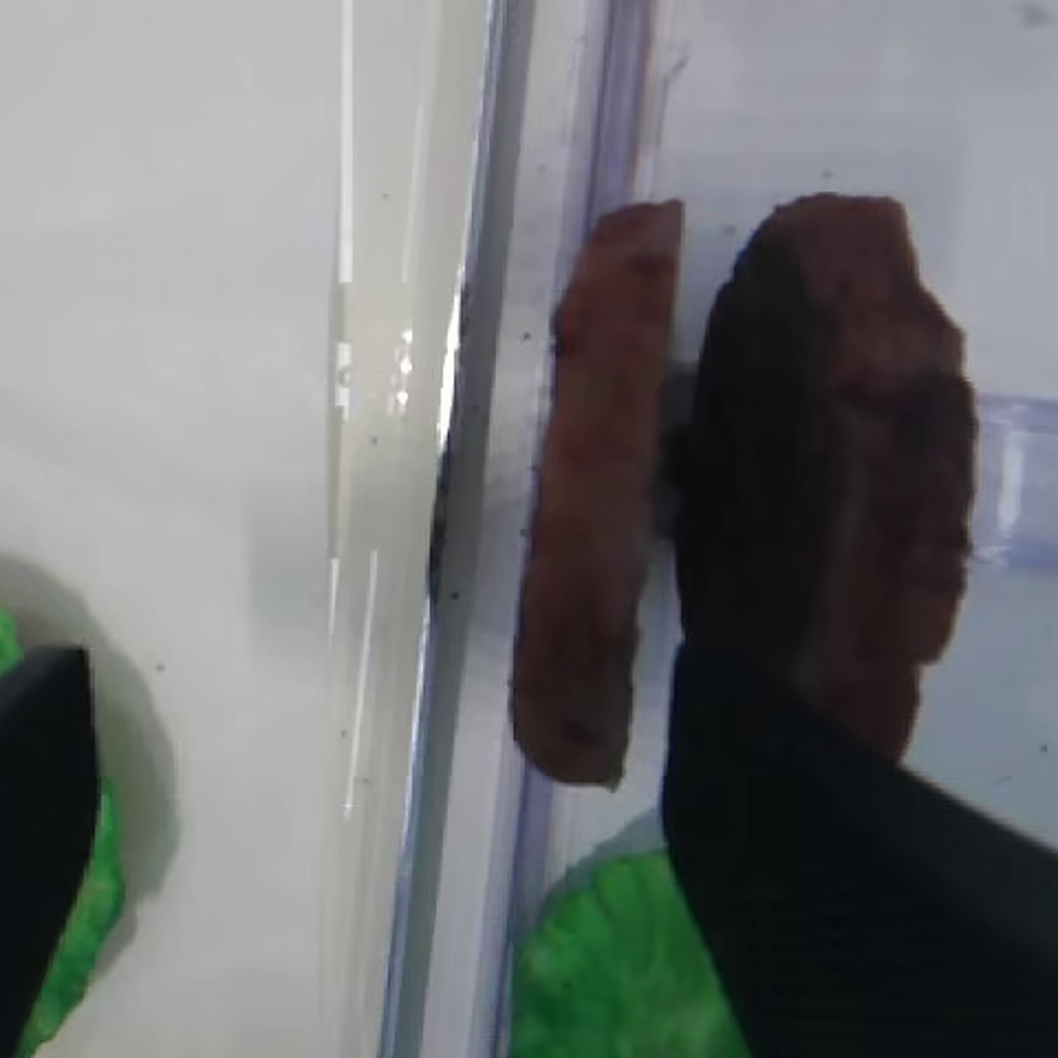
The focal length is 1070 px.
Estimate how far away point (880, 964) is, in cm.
7.6
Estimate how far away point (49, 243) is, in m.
0.219
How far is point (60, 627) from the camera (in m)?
0.231
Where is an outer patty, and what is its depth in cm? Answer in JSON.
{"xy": [585, 571], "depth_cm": 12.8}
